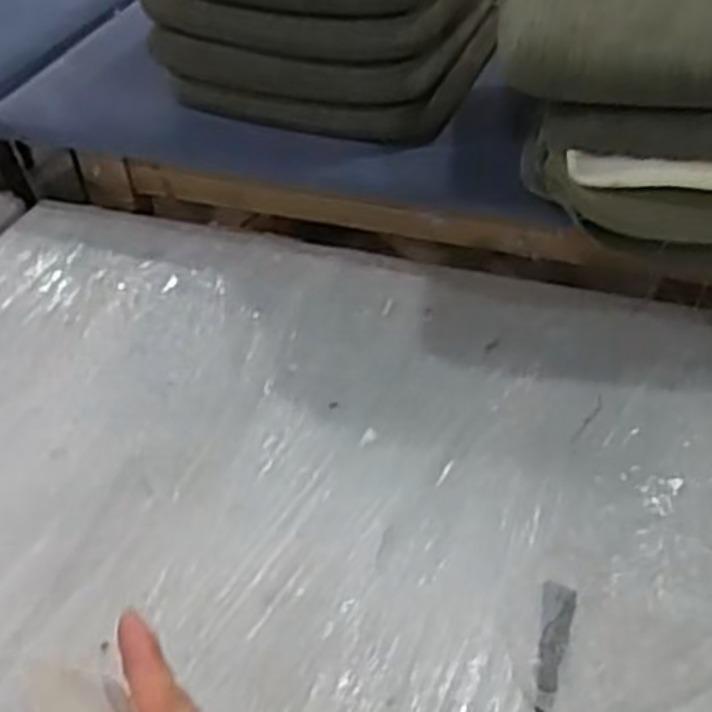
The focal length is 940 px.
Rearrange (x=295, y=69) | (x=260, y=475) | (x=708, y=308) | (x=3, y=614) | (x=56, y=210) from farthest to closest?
(x=56, y=210)
(x=295, y=69)
(x=708, y=308)
(x=260, y=475)
(x=3, y=614)

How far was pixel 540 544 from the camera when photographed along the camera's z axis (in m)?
0.983

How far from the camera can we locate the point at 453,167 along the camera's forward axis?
49.83 inches

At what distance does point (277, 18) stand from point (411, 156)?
0.862ft

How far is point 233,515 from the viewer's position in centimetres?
104.5

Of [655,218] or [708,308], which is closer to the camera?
[655,218]

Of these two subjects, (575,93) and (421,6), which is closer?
(575,93)

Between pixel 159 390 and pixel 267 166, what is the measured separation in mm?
443

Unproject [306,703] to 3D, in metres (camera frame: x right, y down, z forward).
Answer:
(-0.046, 0.322, 0.871)

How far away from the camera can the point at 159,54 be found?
1411mm

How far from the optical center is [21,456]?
3.661 ft

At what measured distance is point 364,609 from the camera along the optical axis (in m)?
0.944

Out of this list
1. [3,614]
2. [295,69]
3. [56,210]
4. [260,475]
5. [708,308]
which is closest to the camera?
[3,614]

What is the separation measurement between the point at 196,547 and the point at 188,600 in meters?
0.067

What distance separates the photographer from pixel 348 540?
3.312ft

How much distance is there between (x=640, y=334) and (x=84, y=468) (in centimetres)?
70.9

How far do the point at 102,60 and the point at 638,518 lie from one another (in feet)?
3.474

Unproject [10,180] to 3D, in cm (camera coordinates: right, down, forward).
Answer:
(-58.8, -30.0, 162.9)

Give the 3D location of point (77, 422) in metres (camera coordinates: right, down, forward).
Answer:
(-0.334, 0.080, 1.144)

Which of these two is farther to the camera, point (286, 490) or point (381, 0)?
point (381, 0)

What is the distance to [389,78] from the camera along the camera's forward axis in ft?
4.211

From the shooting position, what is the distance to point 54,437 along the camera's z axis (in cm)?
113.0

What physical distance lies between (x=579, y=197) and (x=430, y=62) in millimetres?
368
